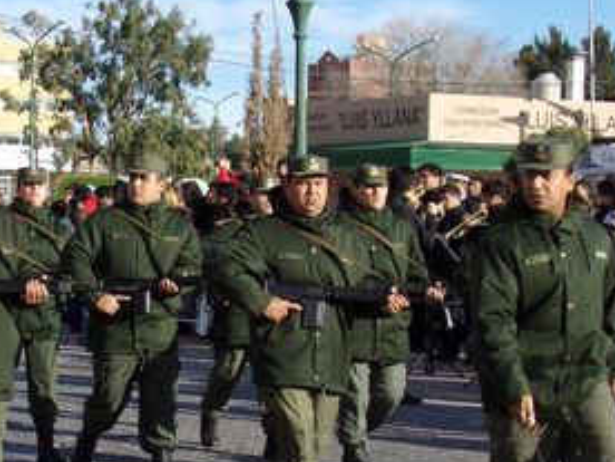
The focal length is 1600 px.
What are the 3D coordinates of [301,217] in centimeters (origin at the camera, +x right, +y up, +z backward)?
(-3, 6, -771)

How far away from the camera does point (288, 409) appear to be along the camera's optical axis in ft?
24.0

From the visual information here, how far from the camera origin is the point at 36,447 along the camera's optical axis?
35.7 feet

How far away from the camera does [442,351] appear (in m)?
16.2

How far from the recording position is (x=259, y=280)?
24.7ft

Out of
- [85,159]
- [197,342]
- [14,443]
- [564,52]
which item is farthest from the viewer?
[564,52]

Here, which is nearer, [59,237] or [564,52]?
[59,237]

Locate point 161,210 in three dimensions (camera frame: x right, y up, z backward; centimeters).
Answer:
(-86, 12, -942)

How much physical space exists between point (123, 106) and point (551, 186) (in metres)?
40.7

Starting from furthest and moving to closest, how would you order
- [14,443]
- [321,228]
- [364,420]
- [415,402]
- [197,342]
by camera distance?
[197,342] → [415,402] → [14,443] → [364,420] → [321,228]

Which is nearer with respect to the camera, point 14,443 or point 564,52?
point 14,443

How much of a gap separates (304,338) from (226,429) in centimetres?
463

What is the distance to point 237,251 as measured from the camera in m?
7.55

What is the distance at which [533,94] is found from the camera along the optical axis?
43.8 meters

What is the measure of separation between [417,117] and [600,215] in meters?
27.5

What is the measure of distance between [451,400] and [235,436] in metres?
3.01

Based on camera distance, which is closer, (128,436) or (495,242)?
(495,242)

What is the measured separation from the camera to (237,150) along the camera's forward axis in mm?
53595

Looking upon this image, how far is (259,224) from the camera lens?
25.4 ft

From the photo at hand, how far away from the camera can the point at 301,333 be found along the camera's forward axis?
24.3ft

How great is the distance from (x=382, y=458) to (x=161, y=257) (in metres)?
2.33

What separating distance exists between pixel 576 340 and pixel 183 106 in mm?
41121

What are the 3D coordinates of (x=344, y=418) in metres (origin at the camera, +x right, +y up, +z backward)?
(0.21, -1.08, -9.21)
